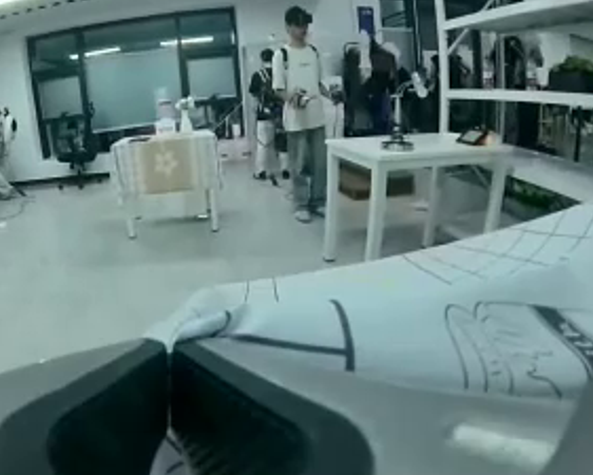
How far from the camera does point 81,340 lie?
1239mm

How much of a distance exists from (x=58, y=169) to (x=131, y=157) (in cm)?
304.7

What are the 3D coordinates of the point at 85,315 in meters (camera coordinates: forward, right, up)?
(1.404, -1.041, -0.458)

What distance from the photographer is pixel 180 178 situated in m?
2.189

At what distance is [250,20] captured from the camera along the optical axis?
4008 mm

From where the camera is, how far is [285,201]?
323.6cm

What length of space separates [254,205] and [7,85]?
414.0cm

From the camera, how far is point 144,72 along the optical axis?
382.5cm

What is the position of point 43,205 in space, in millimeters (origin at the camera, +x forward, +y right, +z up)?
(2882, -2881, 275)

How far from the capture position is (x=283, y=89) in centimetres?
254.5

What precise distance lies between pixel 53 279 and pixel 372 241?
1.858 m

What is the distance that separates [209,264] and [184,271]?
176 millimetres

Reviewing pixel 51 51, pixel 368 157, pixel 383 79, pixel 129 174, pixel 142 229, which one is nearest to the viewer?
pixel 368 157

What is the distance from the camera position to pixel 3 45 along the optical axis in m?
2.680

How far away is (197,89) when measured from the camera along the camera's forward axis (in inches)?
166.93

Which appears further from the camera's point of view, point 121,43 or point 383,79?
point 383,79

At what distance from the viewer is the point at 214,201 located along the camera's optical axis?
7.940 ft

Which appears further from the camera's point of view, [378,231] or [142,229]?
[142,229]

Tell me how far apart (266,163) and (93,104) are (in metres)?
2.742

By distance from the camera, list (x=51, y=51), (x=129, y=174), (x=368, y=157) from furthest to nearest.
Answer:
(x=51, y=51)
(x=129, y=174)
(x=368, y=157)

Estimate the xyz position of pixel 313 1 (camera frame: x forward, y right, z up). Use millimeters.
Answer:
(4206, 528, 3464)

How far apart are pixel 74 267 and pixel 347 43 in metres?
4.758

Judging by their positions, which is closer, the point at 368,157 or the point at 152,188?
the point at 368,157
